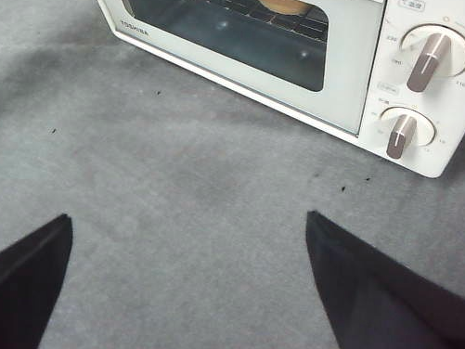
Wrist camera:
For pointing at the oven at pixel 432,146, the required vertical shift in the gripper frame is down.
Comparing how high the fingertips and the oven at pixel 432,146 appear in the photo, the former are lower.
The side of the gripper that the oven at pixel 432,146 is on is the right.
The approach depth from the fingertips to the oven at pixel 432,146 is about 16.5 cm.
